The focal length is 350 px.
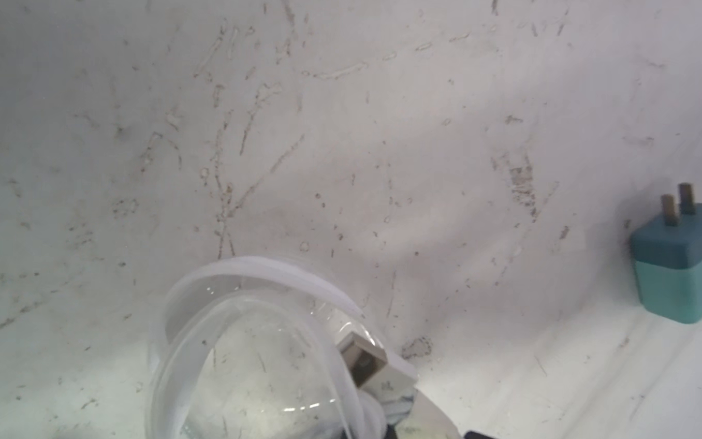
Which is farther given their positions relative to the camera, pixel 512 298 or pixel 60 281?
pixel 512 298

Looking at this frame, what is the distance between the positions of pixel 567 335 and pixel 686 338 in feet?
0.320

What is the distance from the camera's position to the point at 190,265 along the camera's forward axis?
125 mm

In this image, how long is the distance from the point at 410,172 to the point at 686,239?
139 mm

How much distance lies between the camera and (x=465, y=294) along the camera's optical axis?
0.506 feet

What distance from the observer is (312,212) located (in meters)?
0.134

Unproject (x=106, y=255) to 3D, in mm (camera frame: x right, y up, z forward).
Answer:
(-79, -12, 118)

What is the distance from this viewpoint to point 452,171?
0.148 m

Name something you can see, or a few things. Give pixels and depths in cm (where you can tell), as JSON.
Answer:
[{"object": "teal-blue square two-pronged plug adapter", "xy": [684, 265], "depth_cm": 15.5}, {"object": "coiled thin white cable", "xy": [260, 276]}]

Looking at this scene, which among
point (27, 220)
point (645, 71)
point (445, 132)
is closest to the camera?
point (27, 220)

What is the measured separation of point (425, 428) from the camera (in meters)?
0.094

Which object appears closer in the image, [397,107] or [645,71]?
[397,107]

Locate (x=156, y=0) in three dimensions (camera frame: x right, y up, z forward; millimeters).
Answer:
(-59, 62, 117)

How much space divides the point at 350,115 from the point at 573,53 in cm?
10.9

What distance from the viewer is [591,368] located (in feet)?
0.588

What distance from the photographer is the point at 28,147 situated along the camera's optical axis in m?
0.112

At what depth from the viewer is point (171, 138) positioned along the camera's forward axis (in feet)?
0.396
